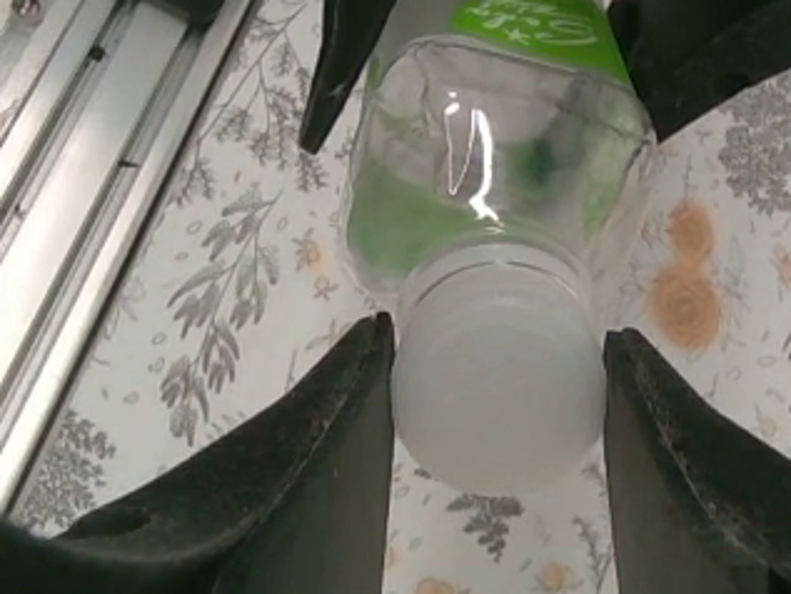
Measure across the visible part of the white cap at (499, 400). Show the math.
Actual span ≈ 3.7 cm
Opposite edges: (499, 245), (499, 492)
Span in the image = 492 - 245 = 247 px
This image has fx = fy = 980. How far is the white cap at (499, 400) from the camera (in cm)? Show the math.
Depth = focal length * actual span / span in the image = 980 * 3.7 / 247 = 14.7 cm
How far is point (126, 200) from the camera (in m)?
0.395
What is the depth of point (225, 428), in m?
0.390
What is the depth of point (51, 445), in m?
0.359
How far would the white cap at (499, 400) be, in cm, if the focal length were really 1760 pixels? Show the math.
Depth = focal length * actual span / span in the image = 1760 * 3.7 / 247 = 26.4 cm
